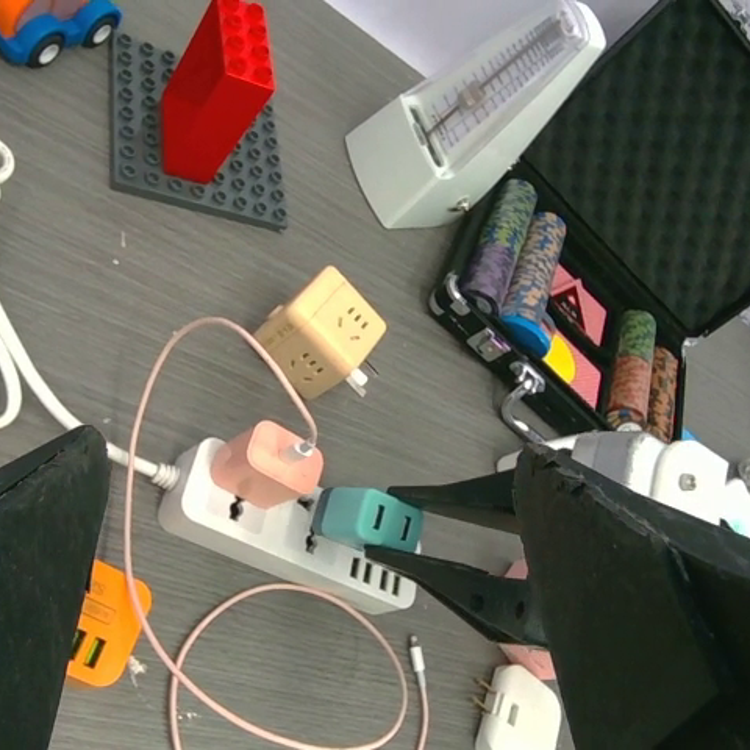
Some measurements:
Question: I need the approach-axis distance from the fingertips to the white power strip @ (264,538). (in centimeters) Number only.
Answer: 8.6

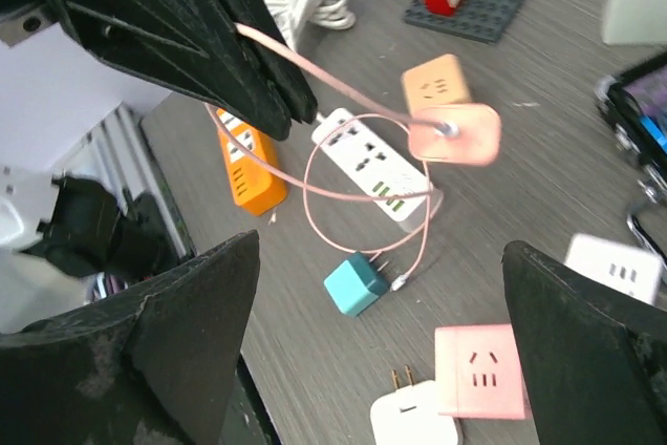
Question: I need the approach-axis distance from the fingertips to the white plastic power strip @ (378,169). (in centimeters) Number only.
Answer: 21.7

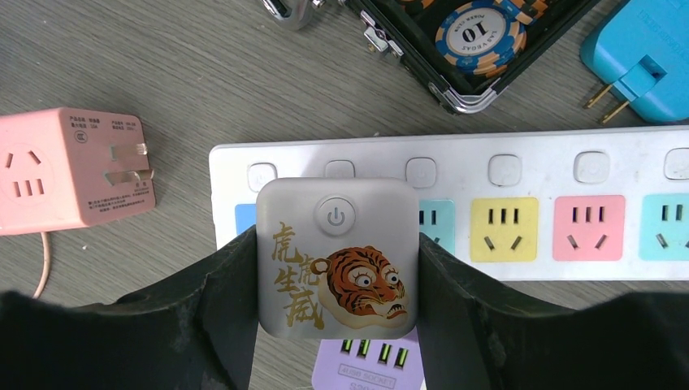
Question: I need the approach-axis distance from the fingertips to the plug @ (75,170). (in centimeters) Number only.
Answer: 3.6

